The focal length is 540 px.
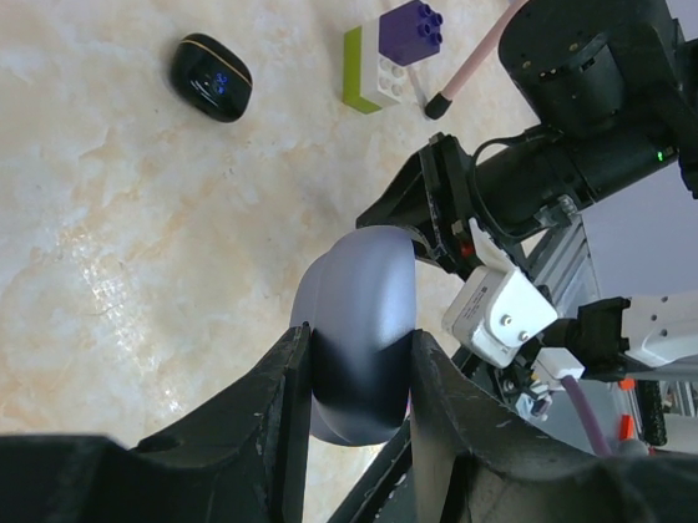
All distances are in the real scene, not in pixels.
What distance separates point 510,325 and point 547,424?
1.709 ft

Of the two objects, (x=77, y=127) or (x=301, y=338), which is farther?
(x=77, y=127)

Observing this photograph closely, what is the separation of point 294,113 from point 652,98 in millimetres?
248

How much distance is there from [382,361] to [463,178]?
0.22 meters

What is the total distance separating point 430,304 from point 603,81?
1.031 ft

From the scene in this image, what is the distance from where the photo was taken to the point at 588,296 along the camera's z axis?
888mm

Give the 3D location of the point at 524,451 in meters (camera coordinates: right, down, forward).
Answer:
(0.024, 0.026, 0.073)

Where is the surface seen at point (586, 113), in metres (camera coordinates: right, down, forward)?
(0.118, -0.073, 0.267)

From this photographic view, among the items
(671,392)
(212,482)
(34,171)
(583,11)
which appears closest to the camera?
(212,482)

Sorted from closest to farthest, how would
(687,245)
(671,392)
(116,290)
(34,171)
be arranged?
(34,171) → (116,290) → (687,245) → (671,392)

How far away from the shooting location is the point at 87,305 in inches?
11.34

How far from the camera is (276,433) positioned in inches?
3.12

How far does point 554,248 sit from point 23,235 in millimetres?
704

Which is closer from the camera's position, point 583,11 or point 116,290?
point 583,11

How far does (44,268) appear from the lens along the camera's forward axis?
0.27 m

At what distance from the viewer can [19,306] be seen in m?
0.26

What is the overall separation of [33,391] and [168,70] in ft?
0.66

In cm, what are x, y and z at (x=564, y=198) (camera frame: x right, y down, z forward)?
(12.4, -3.6, 31.0)

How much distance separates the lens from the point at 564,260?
2.681ft

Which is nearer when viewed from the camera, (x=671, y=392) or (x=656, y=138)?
(x=656, y=138)

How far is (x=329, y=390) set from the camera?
13.5 cm

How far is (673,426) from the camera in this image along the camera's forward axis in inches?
44.42

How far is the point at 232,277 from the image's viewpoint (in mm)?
360
